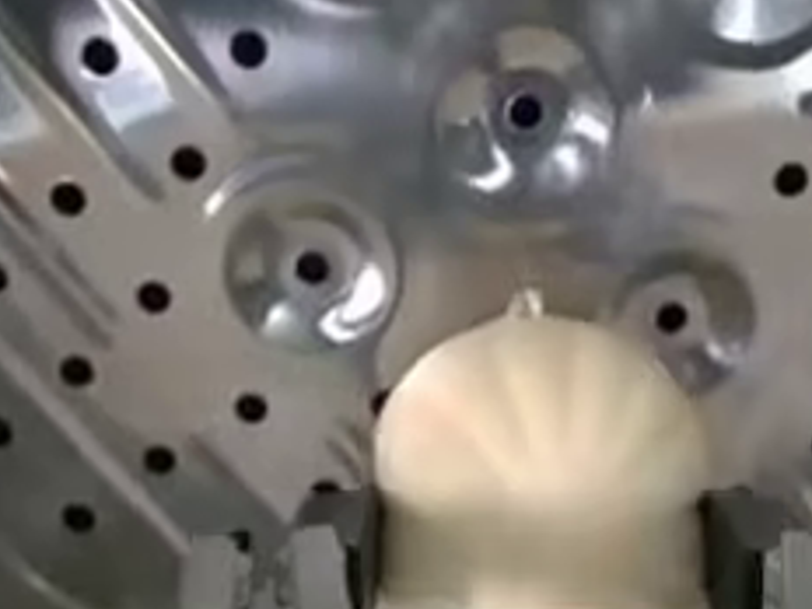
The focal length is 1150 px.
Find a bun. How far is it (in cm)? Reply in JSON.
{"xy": [540, 488], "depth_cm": 21.6}
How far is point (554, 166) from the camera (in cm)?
21.7
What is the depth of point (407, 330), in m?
0.23
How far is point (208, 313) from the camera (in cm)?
22.3
